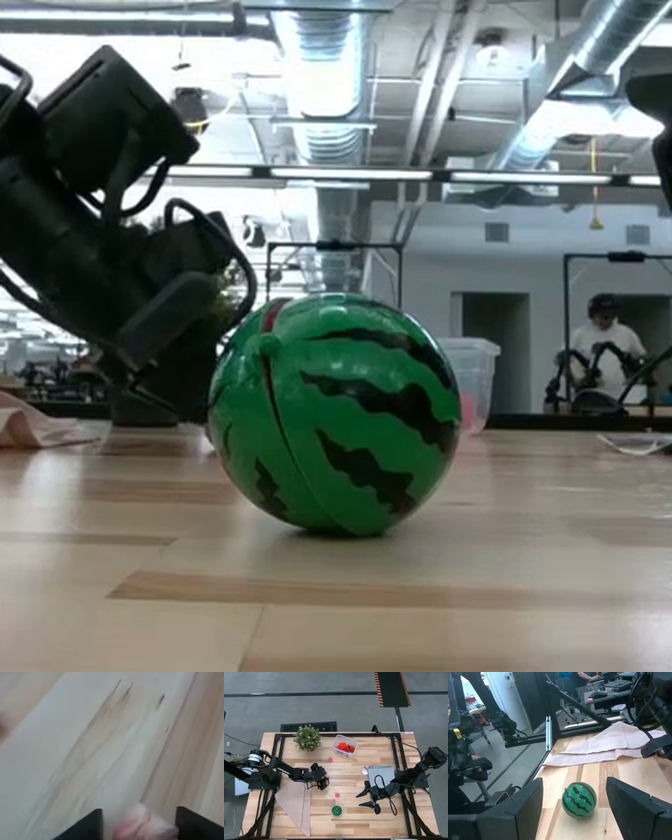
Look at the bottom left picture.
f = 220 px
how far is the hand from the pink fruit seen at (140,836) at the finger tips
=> Roughly 0.018m
